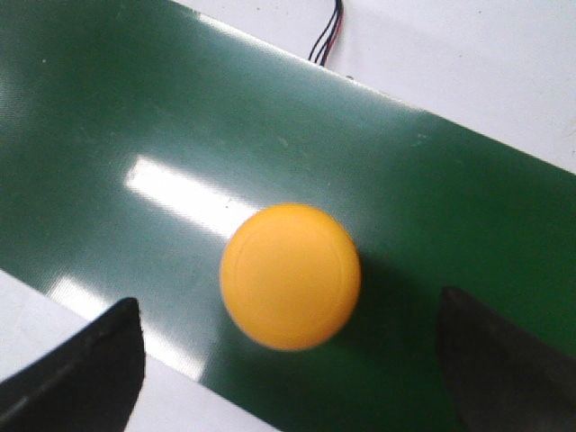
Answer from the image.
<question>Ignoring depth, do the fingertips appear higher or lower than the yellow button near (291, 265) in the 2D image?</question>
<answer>lower</answer>
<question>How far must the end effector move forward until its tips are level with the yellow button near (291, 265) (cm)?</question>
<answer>1.3cm</answer>
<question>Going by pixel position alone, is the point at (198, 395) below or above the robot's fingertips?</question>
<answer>below</answer>
